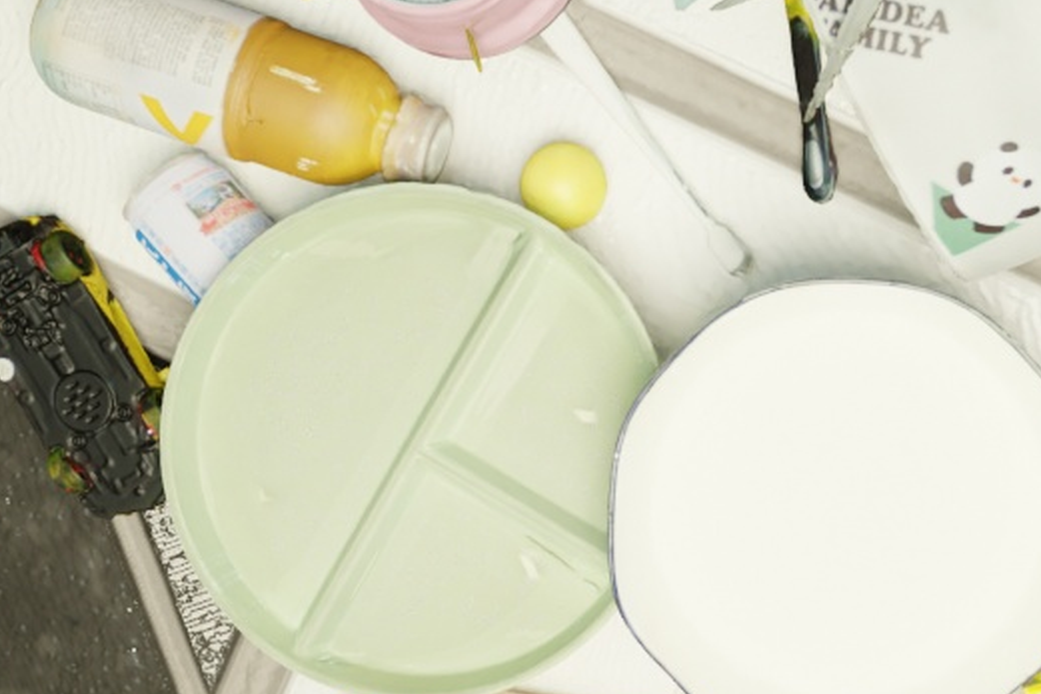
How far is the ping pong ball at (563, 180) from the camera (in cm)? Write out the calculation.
Edges: (563, 139), (563, 230)
Physical size across the line of sight ~ 4.2 cm
Size in the image = 230 - 139 = 91 px
Focal length ~ 1830 px
Depth = focal length * physical size / size in the image = 1830 * 4.2 / 91 = 84.5 cm
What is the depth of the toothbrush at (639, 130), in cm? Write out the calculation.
Edges: (551, 23), (748, 273)
Physical size across the line of sight ~ 14.7 cm
Size in the image = sqrt((748 - 551)**2 + (273 - 23)**2) = 318 px
Depth = focal length * physical size / size in the image = 1830 * 14.7 / 318 = 84.6 cm
